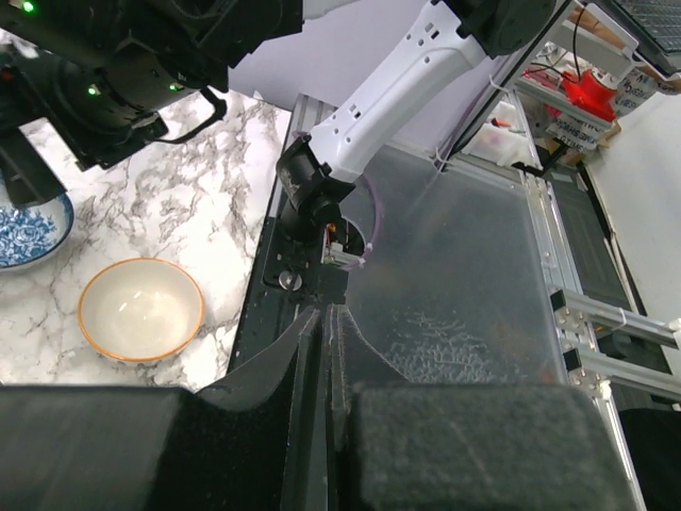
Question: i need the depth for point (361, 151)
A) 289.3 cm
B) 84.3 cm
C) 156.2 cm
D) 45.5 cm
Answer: D

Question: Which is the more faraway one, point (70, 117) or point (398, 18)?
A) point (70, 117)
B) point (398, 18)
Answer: B

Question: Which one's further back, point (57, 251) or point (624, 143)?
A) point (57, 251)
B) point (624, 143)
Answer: B

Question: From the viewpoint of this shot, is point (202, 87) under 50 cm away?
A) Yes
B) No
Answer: A

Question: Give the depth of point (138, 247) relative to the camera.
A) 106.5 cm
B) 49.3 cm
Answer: B

